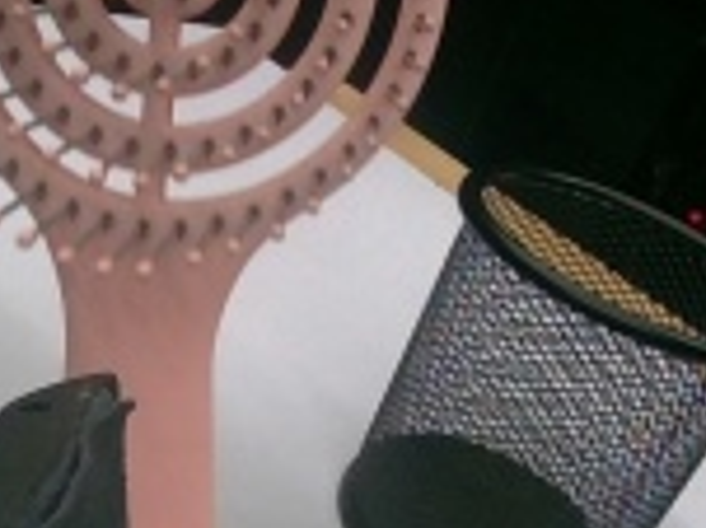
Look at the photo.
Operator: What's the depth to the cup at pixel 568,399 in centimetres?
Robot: 22.6 cm.
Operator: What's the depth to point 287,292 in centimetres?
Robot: 38.7 cm.
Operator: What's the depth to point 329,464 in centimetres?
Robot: 29.8 cm.
